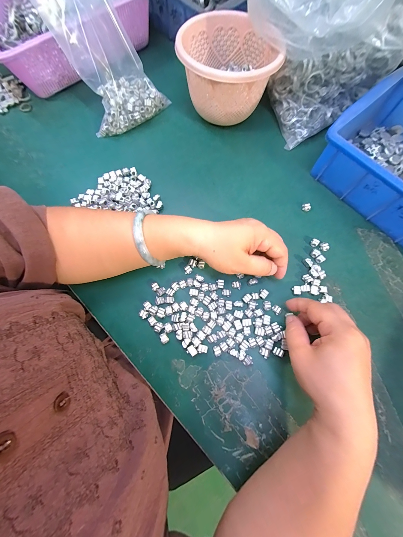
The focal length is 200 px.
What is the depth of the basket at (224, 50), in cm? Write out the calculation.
Endpoints: (229, 10), (229, 126)
Physical size ~ 18.2 cm
Size in pixels = 126 - 10 = 116 px
Distance from the camera = focal length * physical size / size in pixels = 200 * 18.2 / 116 = 31.4 cm
